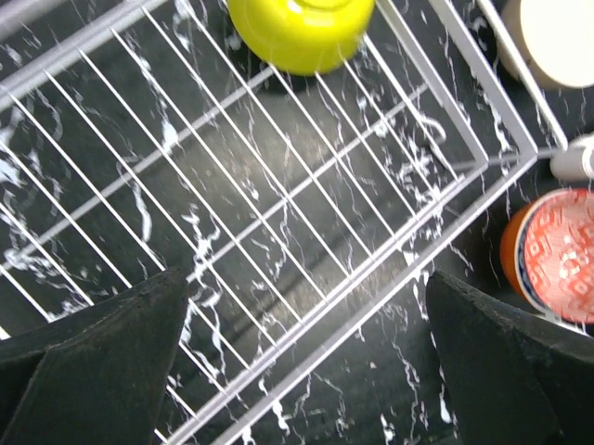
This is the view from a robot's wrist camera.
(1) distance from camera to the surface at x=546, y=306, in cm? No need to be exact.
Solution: 34 centimeters
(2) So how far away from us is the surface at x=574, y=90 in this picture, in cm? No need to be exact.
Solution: 42 centimeters
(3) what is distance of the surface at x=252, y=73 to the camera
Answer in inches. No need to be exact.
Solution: 14 inches
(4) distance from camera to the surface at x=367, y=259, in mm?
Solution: 378 millimeters
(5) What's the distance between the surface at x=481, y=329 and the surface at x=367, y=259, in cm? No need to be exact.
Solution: 28 centimeters
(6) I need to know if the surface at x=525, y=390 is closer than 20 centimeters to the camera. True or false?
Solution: True
